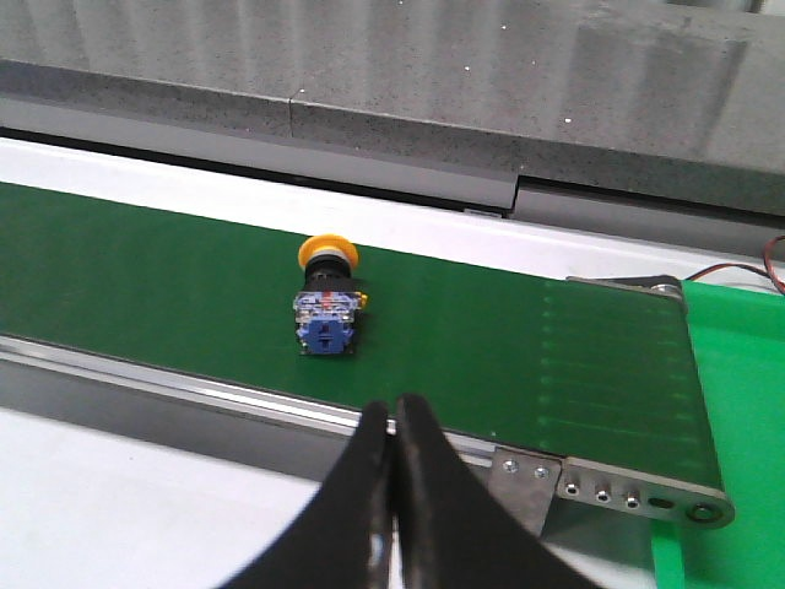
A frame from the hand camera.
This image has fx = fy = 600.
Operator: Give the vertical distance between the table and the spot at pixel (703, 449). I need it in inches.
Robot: ~2.9 in.
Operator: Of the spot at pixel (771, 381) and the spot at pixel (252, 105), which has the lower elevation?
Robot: The spot at pixel (771, 381).
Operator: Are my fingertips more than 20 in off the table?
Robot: No.
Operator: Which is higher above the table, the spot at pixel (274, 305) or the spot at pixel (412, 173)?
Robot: The spot at pixel (274, 305).
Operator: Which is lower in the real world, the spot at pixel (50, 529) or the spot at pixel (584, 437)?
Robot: The spot at pixel (50, 529).
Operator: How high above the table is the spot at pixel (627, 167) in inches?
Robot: ~3.1 in.
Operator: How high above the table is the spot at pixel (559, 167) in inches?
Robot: ~2.7 in.
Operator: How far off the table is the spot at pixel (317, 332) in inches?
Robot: ~3.6 in.
